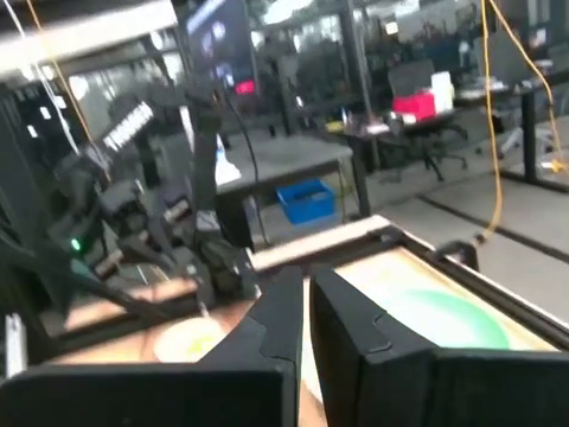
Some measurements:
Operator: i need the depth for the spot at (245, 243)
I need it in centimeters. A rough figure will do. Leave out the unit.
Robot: 109
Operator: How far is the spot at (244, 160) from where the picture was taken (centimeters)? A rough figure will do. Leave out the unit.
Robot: 129
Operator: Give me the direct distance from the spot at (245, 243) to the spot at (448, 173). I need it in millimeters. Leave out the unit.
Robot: 3112
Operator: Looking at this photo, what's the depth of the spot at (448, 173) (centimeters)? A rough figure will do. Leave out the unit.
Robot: 369
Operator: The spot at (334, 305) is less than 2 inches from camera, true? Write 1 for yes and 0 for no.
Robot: 0
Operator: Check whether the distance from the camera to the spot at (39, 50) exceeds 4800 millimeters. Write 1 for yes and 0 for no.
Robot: 0
